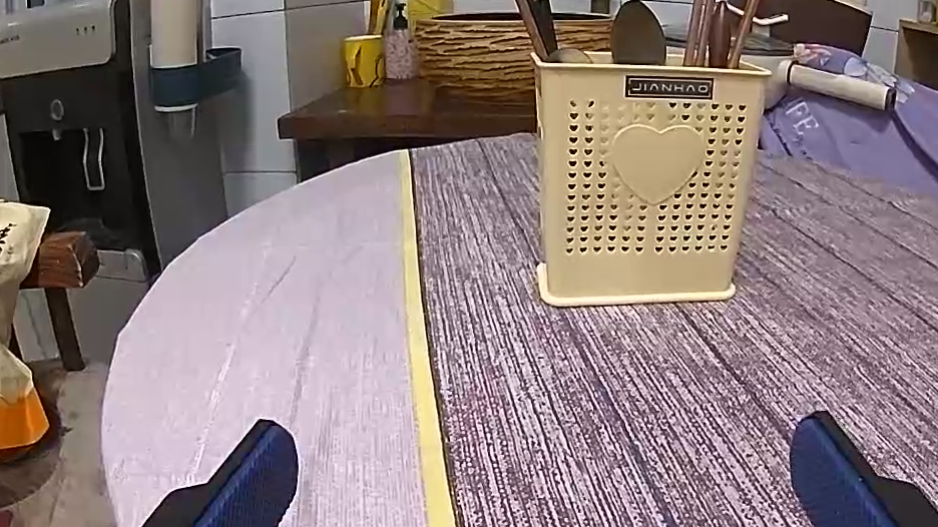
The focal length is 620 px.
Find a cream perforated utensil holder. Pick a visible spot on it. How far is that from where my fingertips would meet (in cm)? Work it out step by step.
Where the fingertips would meet: at (544, 404), depth ≈ 13.1 cm
Cream perforated utensil holder: at (648, 155), depth ≈ 35.7 cm
Forward = object depth − fingertip depth = 35.7 − 13.1 = 22.6 cm
Right of the fingertips ≈ 6.1 cm
Down from the fingertips ≈ -8.7 cm
Distance = √(forward² + right² + down²) = √(22.6² + 6.1² + (-8.7)²) = 25.0 cm
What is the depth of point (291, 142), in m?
1.042
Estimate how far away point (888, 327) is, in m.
0.366
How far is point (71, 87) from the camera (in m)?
0.720
